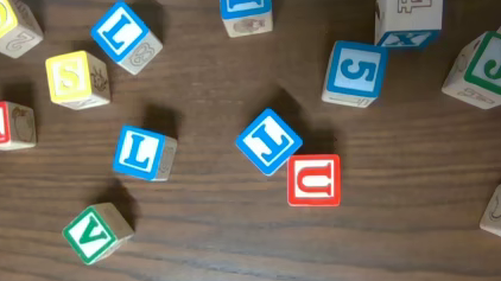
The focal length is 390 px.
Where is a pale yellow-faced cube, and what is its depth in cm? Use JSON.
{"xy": [78, 77], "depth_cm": 25.2}
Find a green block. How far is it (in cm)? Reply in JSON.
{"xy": [500, 68], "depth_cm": 20.8}
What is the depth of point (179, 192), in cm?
27.4
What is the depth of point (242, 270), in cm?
26.8
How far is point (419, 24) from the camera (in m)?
0.214
